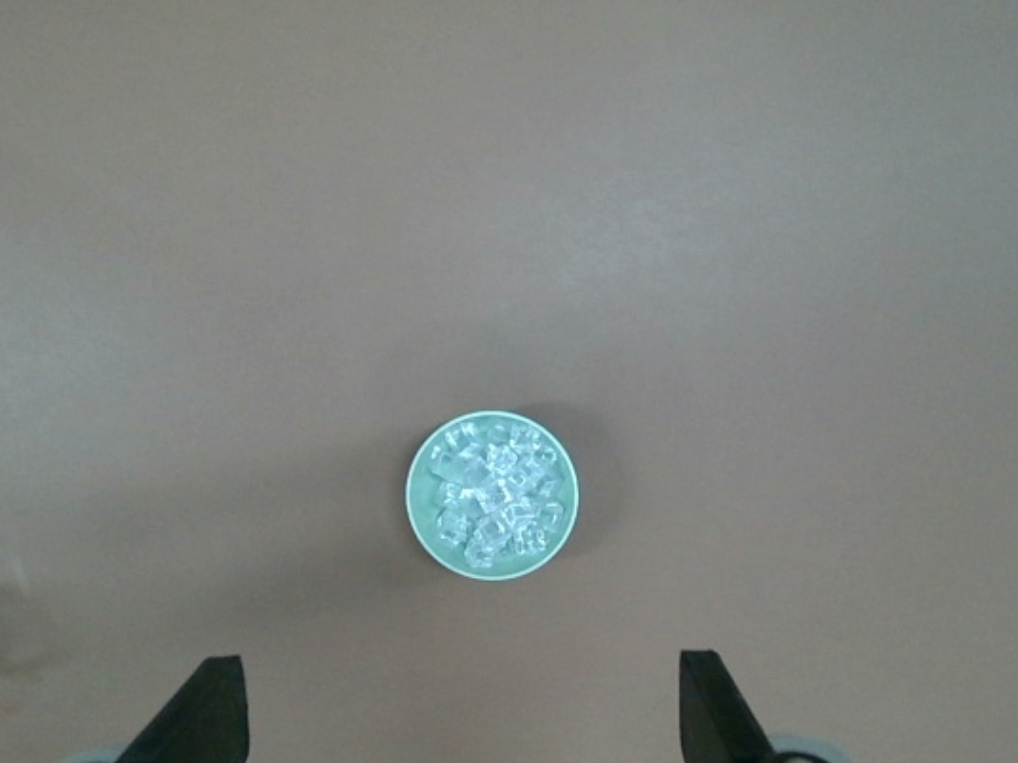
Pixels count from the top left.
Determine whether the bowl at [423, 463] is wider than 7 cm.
yes
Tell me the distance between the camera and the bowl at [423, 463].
57.9 cm
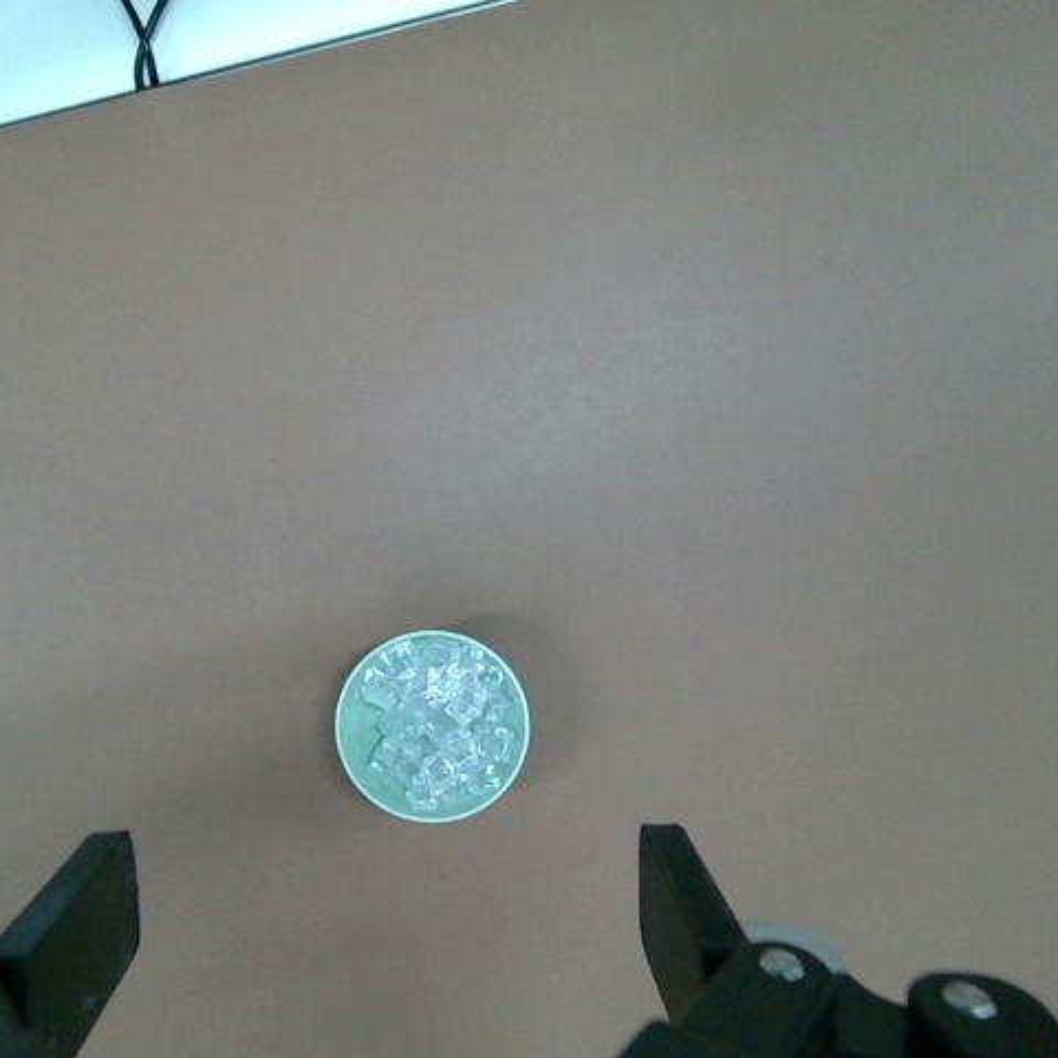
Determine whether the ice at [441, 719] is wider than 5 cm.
yes
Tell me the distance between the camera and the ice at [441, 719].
59.7 cm
